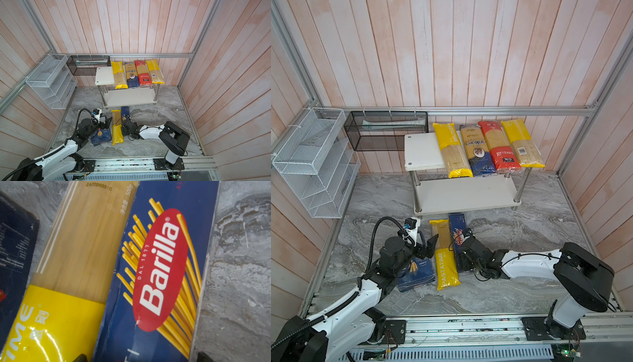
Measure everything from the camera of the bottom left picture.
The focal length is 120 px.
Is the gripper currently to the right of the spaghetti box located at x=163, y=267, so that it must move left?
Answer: Nope
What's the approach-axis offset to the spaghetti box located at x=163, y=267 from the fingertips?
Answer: 19mm
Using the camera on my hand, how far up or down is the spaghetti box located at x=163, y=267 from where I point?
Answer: 62mm up
